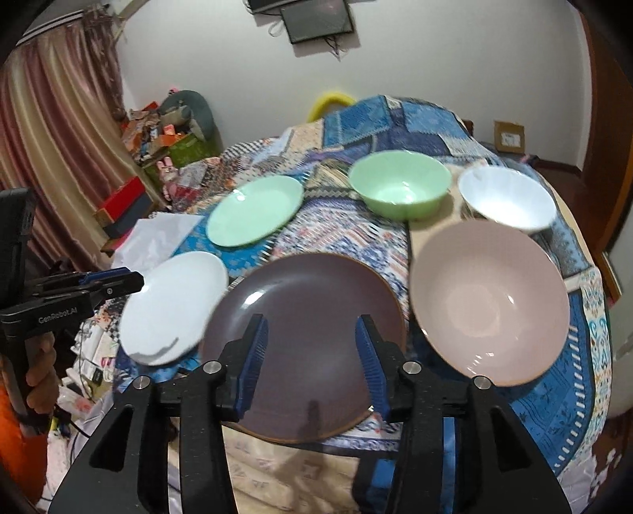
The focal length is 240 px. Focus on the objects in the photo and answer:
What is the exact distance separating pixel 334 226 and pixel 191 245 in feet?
0.858

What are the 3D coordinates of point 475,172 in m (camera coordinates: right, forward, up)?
(0.237, 0.274, 0.130)

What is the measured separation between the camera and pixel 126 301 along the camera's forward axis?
638 millimetres

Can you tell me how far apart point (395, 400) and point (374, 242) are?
231mm

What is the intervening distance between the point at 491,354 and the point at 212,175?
1.186m

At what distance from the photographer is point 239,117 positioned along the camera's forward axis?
152.7cm

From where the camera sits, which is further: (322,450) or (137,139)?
(137,139)

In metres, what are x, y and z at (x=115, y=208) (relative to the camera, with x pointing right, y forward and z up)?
(-0.889, 0.840, 0.252)

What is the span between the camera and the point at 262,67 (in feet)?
4.000

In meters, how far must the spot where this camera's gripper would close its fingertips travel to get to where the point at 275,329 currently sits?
0.112

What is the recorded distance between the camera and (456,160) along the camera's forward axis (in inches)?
17.18

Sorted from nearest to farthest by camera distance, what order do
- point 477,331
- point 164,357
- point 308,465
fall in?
point 308,465 → point 477,331 → point 164,357

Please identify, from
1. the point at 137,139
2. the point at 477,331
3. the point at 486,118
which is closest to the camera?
the point at 477,331

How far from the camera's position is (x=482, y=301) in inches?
7.68

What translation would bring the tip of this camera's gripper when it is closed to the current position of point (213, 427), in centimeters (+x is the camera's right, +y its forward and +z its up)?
(-2.6, -7.9, -0.7)

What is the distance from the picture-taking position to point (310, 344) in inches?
8.37

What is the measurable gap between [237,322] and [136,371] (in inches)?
7.55

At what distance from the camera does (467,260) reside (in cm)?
20.9

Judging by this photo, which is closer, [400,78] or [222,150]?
[400,78]

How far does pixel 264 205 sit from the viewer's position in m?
0.430

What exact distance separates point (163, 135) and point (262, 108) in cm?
71.8

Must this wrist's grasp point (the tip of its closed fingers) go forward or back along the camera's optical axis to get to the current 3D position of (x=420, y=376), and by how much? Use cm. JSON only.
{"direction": "back", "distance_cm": 6.2}

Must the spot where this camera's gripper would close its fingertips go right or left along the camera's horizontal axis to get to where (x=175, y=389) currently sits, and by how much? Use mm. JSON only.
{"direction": "left", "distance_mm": 47}

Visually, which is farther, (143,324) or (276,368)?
(143,324)

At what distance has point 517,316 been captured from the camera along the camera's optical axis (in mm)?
168

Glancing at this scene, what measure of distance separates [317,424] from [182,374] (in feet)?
0.532

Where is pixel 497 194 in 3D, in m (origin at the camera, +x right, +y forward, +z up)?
(0.273, 0.268, 0.099)
